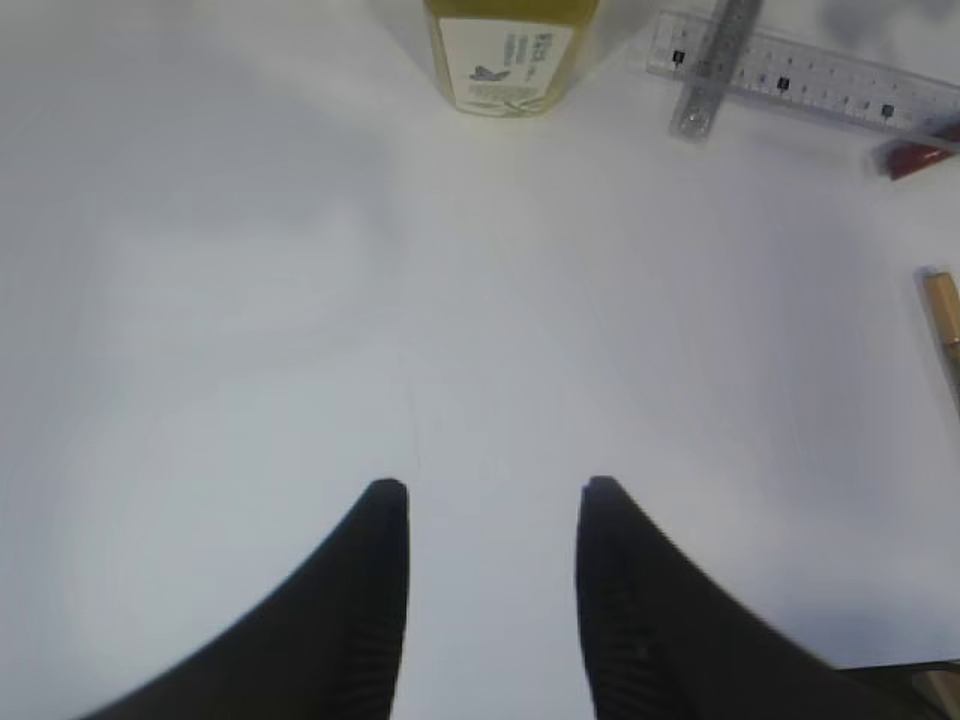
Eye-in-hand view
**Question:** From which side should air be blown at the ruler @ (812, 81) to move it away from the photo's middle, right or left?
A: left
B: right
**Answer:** A

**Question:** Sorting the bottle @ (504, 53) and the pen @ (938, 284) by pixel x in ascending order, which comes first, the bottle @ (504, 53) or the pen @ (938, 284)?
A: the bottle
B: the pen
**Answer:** A

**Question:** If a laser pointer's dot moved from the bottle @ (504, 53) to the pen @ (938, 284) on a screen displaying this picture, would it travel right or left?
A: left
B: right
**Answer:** B

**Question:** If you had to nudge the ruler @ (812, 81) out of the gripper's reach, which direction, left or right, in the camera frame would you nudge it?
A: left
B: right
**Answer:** B

